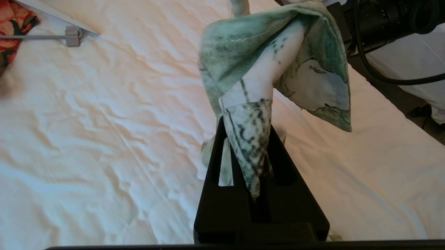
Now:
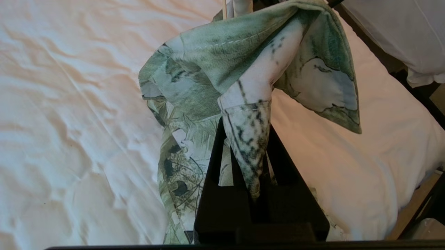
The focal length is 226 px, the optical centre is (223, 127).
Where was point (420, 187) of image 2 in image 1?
out of view
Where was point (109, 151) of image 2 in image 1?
[153, 200]
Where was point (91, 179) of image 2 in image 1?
[138, 225]
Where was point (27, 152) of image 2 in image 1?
[87, 201]
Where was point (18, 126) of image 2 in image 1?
[81, 179]
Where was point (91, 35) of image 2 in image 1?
[139, 100]
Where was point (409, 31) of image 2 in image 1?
[426, 71]
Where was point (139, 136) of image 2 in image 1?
[178, 187]
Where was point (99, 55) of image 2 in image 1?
[145, 117]
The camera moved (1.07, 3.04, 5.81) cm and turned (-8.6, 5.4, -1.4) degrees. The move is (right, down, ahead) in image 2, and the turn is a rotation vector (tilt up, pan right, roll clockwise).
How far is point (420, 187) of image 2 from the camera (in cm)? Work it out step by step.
In image 1: out of view, so can't triangulate
Estimated depth ~ 46.0 cm
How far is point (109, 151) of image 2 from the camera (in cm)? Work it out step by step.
In image 1: (153, 200)
Lens distortion: small
With the camera's turn undone = (153, 200) rotated by (8.6, -5.4, 1.4) degrees = (131, 164)
Disparity in x = 131 - 109 = 22 px
Pixels from centre = 131 - 223 = -92 px
Depth = (focal length * move right - pixels from centre * move ahead) / disparity = (226 * 1.07 - (-92) * 5.81) / 22 = (241.82 - (-534.52)) / 22 = 776.34 / 22 = 35.3 cm
